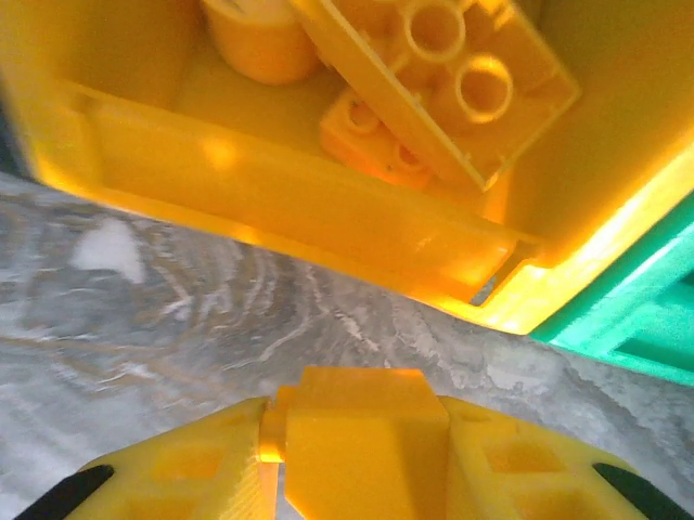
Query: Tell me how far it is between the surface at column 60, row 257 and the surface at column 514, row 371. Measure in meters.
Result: approx. 0.145m
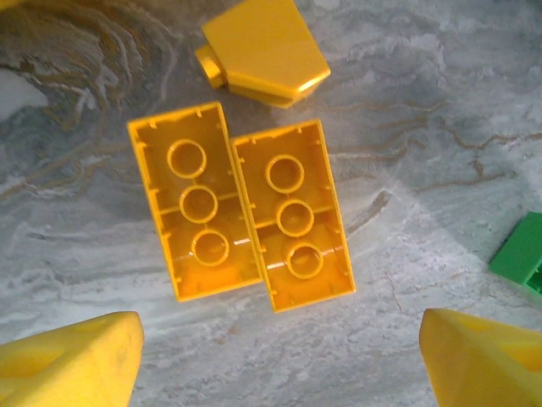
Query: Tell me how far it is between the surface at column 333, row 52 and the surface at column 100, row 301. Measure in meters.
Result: approx. 0.140m
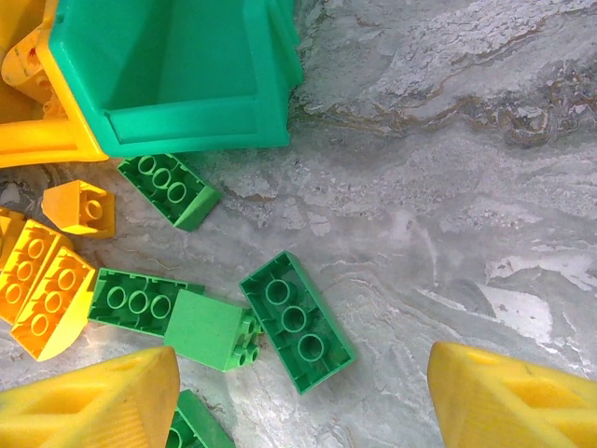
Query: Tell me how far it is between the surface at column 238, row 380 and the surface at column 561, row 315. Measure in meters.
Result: approx. 0.168m
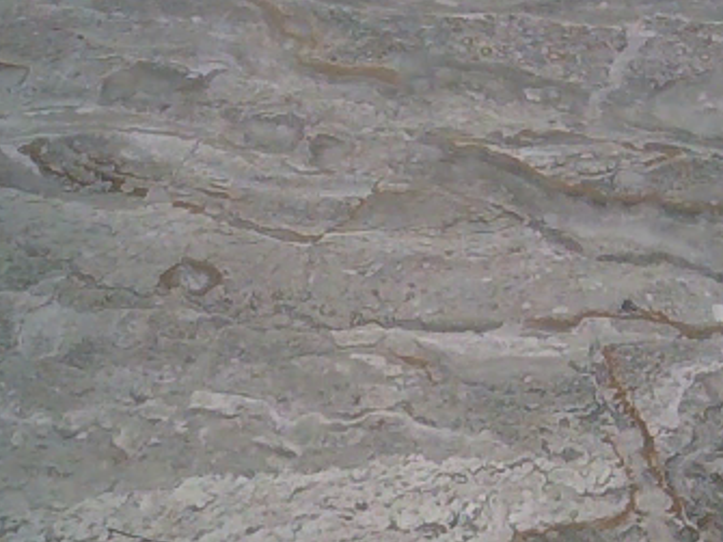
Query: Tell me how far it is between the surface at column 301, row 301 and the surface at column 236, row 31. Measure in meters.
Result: approx. 0.113m
